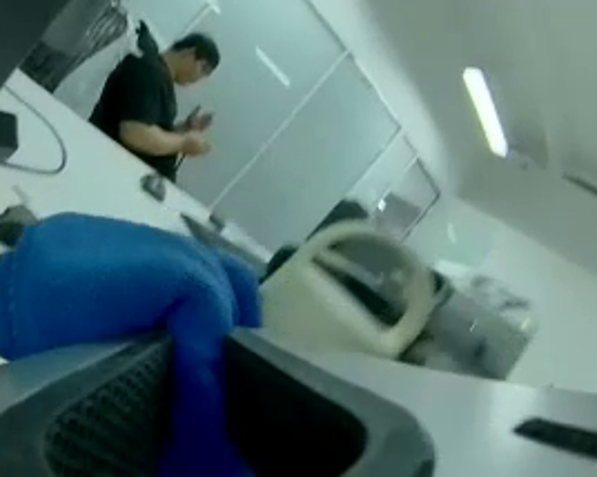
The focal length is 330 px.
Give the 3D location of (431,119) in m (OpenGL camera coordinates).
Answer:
(1.571, 1.301, -3.806)

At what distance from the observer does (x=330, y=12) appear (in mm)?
2561

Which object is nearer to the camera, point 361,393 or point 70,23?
point 361,393

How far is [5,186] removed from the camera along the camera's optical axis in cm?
22.0

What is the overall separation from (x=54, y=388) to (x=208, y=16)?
269.5 cm

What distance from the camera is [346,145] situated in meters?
3.378

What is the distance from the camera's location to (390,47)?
303.8 centimetres

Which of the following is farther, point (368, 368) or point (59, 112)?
point (59, 112)

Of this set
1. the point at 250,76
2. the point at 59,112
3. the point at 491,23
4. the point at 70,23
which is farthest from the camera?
the point at 491,23

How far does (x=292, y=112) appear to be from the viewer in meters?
2.883

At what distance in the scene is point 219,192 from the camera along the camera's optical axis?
2936 mm

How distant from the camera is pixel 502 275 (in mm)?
4026

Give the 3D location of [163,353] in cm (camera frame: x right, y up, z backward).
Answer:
(-3.6, -3.3, -8.9)

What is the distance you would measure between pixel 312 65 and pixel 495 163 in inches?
130.99

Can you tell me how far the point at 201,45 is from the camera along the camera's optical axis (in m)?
1.321

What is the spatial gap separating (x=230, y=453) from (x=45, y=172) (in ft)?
1.403

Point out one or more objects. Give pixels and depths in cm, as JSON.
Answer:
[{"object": "blue cloth", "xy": [108, 281], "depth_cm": 8.4}]

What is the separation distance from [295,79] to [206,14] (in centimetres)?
94.8
